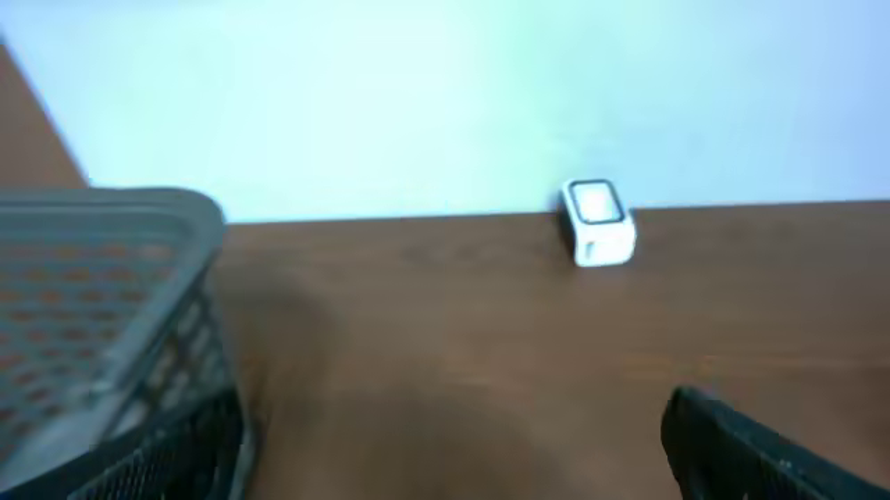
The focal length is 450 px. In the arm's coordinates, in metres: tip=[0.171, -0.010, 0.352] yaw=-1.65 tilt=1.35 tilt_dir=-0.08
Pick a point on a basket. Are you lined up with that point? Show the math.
Basket: at (98, 320)
Going straight down, the gripper lands: below the picture
Error right in the picture ≈ -0.285 m
Error up in the picture ≈ 0.194 m
Picture right, in the arm's axes = (cos(yaw), sin(yaw)) = (cos(-1.65), sin(-1.65)) = (-0.079, -0.997)
Picture up, in the arm's axes = (-sin(yaw), cos(yaw)) = (0.997, -0.079)
Move = error right × picture right + error up × picture up = -0.285 × (-0.079, -0.997) + 0.194 × (0.997, -0.079) = (0.216, 0.269) m
New position = tip + move = (0.171, -0.010) + (0.216, 0.269) = (0.387, 0.259) m
Distance to move = √(0.216² + 0.269²) = 0.345 m
Lined up (within 0.02 m)? 0.345 ≥ 0.02, so no
